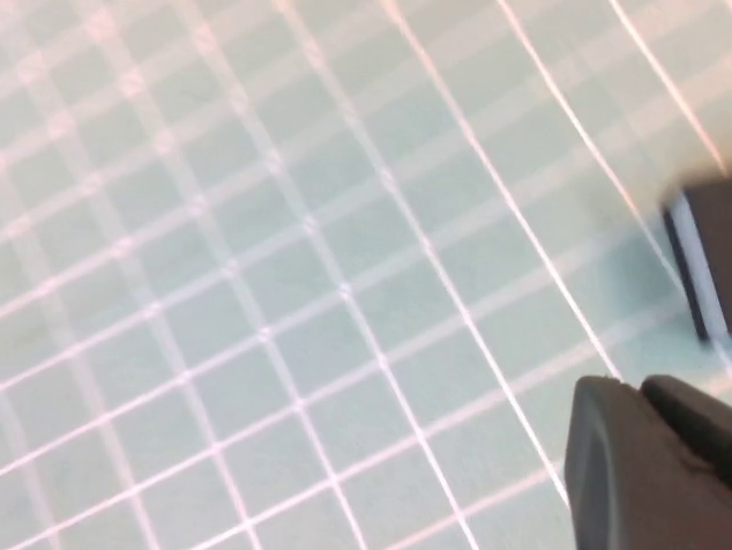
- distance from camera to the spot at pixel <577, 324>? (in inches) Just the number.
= 13.0
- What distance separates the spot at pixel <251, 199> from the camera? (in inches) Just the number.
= 14.5
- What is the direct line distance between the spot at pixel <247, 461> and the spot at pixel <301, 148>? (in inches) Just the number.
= 6.4
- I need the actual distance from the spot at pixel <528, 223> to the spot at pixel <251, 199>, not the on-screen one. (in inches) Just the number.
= 5.6
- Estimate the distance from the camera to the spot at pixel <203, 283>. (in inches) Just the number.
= 14.4
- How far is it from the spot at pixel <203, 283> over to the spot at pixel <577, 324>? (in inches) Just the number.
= 7.4
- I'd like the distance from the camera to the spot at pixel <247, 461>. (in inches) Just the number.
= 13.6
